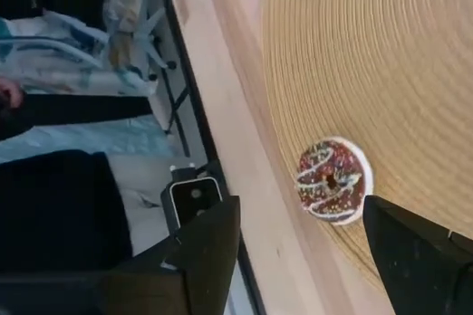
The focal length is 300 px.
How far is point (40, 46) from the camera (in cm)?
197.7
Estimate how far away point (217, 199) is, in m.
0.261
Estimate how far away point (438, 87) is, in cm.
13.3
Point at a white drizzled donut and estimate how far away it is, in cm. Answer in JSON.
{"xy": [334, 172], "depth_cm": 16.0}
